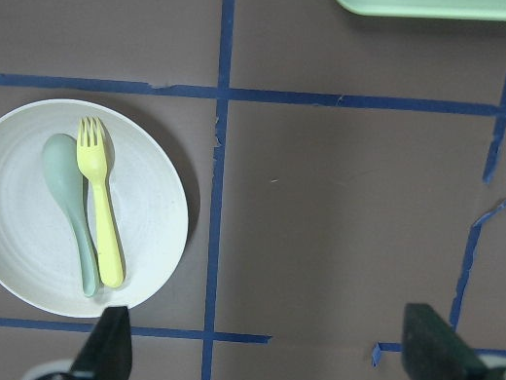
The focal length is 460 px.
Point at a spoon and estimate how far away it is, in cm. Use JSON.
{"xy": [75, 198], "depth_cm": 40.2}
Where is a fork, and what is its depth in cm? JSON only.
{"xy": [101, 209], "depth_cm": 40.5}
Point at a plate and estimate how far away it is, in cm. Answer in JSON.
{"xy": [12, 216], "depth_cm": 41.6}
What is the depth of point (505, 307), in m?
0.438
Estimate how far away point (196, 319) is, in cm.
45.0
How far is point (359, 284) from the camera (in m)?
0.435
